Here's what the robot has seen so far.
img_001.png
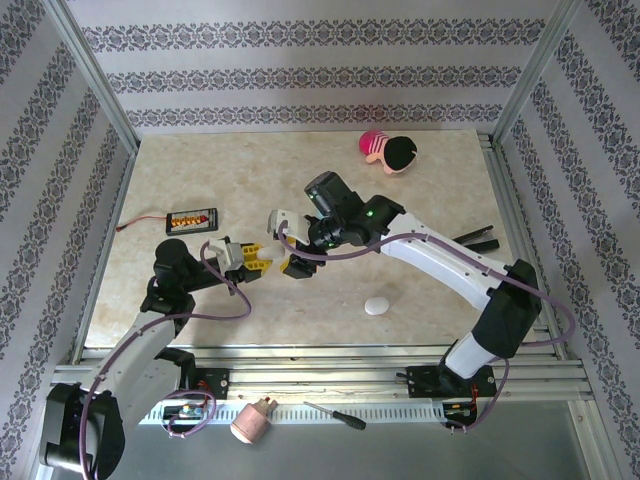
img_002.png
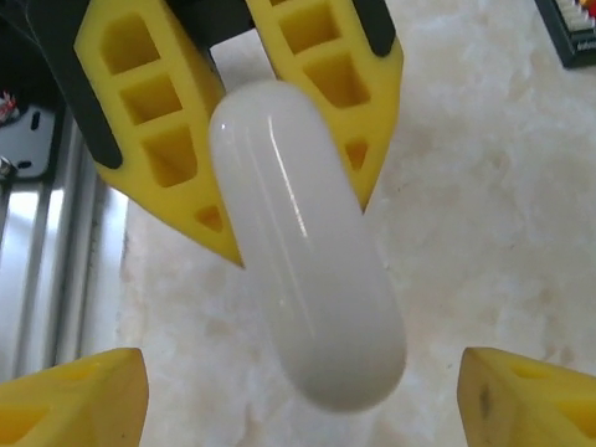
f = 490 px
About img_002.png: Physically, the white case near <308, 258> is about 57 millimetres in length.
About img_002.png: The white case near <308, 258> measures 20 millimetres across.
